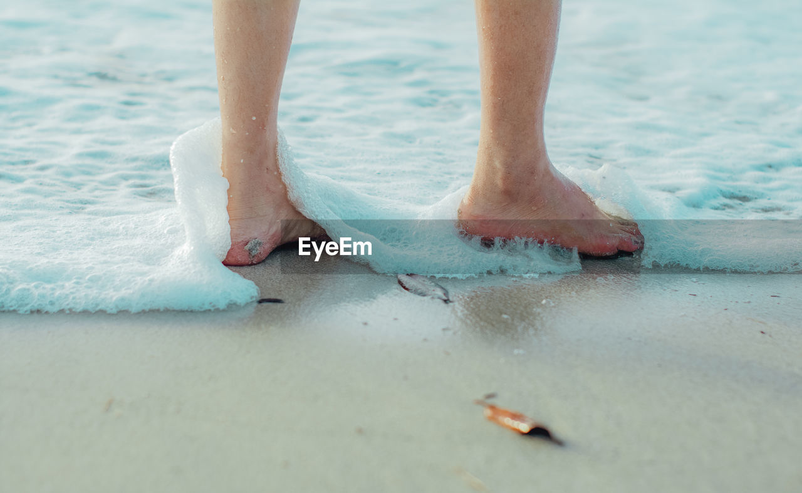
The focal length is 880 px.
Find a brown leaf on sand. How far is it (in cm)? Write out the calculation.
Pixel: (517, 423)
Endpoints: (474, 401), (562, 443)
Span in pixels = √((562 - 474)² + (443 - 401)²) = 98 px
Real span ≈ 9.0 cm
Depth = focal length × real span / span in pixels = 880 × 9.0 / 98 = 80.8 cm
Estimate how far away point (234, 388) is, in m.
0.86
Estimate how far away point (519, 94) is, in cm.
120.0
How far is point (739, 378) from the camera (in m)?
0.88
